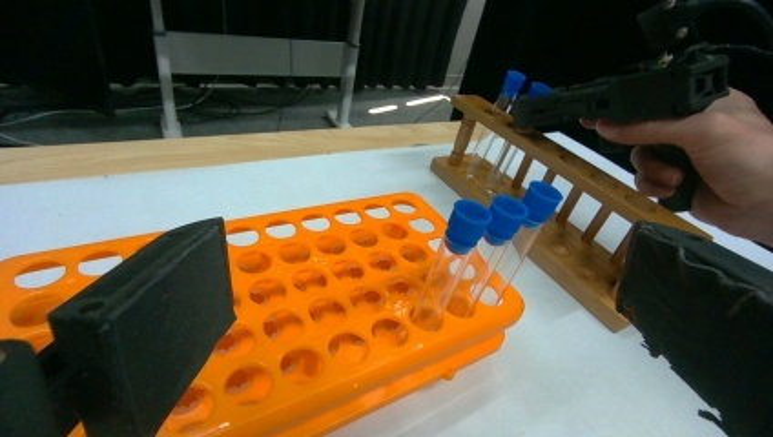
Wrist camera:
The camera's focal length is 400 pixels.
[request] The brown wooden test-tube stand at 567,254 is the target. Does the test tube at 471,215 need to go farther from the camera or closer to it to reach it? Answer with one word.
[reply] farther
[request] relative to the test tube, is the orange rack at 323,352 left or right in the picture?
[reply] left
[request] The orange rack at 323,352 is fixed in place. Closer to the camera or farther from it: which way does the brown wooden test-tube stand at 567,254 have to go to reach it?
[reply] closer
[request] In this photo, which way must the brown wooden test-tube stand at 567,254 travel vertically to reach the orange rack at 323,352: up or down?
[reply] down
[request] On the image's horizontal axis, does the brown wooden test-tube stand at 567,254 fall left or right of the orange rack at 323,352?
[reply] right
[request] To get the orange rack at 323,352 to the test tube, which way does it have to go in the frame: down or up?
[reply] up
